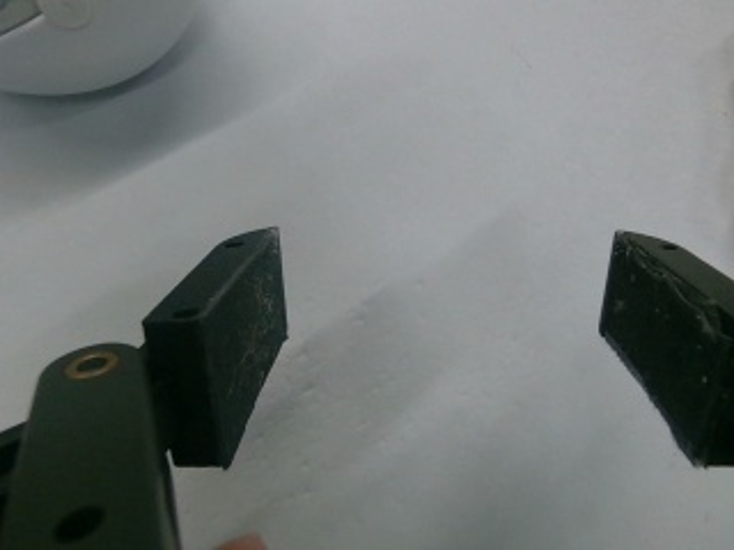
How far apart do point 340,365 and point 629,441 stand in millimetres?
78

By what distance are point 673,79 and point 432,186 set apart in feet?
0.339

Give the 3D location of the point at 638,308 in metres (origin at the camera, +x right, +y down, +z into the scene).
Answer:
(0.051, 0.006, 0.089)

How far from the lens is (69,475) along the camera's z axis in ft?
0.185

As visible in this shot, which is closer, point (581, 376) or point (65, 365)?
point (65, 365)

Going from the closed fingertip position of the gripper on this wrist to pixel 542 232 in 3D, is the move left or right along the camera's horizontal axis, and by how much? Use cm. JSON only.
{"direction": "right", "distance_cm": 3.8}

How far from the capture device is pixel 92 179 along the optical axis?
0.149 m

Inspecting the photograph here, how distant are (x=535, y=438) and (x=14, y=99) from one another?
179mm

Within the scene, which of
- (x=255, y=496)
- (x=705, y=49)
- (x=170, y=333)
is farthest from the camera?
(x=705, y=49)

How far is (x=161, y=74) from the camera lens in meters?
0.164

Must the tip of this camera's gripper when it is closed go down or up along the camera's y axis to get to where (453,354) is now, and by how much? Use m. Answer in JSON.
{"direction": "down", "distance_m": 0.026}

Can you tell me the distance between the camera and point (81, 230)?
0.143m

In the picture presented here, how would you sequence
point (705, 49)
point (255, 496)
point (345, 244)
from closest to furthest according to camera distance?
point (255, 496)
point (345, 244)
point (705, 49)

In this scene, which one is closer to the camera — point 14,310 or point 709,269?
point 709,269

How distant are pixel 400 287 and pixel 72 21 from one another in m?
0.101

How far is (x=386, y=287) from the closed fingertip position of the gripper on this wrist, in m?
0.034

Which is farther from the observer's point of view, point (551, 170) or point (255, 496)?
point (551, 170)

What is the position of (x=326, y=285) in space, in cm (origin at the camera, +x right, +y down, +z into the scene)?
(-1.1, 0.3, 13.8)

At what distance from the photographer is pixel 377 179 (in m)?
0.151

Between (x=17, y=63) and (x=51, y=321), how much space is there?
6.4 cm

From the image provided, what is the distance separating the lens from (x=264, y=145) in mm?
155

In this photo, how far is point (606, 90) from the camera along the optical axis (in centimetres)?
16.7

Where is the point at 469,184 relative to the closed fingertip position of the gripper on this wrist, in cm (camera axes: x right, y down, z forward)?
(1.7, -2.3, 4.5)

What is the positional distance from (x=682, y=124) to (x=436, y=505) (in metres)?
0.149

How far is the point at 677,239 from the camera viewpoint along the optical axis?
146mm

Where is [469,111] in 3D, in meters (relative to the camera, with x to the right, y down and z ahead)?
(0.034, -0.054, 0.162)

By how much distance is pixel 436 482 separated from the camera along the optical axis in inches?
4.72
